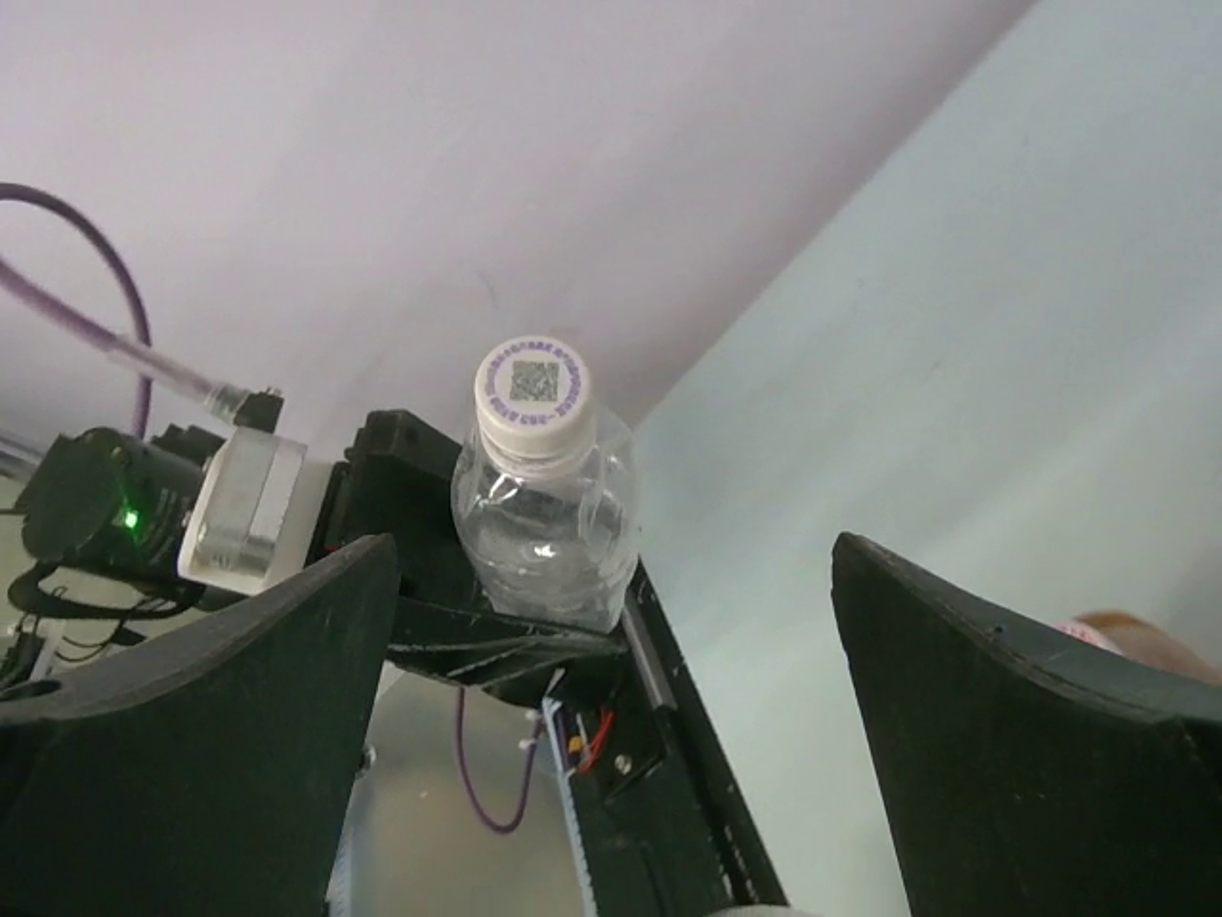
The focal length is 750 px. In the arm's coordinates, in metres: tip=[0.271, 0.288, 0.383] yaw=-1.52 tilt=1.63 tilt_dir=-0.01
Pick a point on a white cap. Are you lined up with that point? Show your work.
White cap: pixel (531, 383)
Spot straight below the gripper: (1164, 899)
Gap right in the picture ≈ -0.014 m
Gap up in the picture ≈ 0.051 m
Picture right, in the arm's axes = (cos(yaw), sin(yaw)) = (cos(-1.52), sin(-1.52)) = (0.051, -0.999)
Picture up, in the arm's axes = (-sin(yaw), cos(yaw)) = (0.999, 0.051)
Move = gap right × picture right + gap up × picture up = -0.014 × (0.051, -0.999) + 0.051 × (0.999, 0.051) = (0.050, 0.017) m
Target = tip + move = (0.271, 0.288) + (0.050, 0.017) = (0.321, 0.305) m
Length of the move = √(0.050² + 0.017²) = 0.053 m
Lined up (within 0.02 m)? 0.053 ≥ 0.02, so no
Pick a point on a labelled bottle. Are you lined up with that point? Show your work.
Labelled bottle: pixel (545, 476)
Spot straight below the gripper: (1164, 899)
Gap right in the picture ≈ -0.036 m
Gap up in the picture ≈ 0.048 m
Picture right, in the arm's axes = (cos(yaw), sin(yaw)) = (cos(-1.52), sin(-1.52)) = (0.051, -0.999)
Picture up, in the arm's axes = (-sin(yaw), cos(yaw)) = (0.999, 0.051)
Move = gap right × picture right + gap up × picture up = -0.036 × (0.051, -0.999) + 0.048 × (0.999, 0.051) = (0.046, 0.038) m
Target = tip + move = (0.271, 0.288) + (0.046, 0.038) = (0.317, 0.326) m
Length of the move = √(0.046² + 0.038²) = 0.060 m
Lined up (within 0.02 m)? 0.060 ≥ 0.02, so no
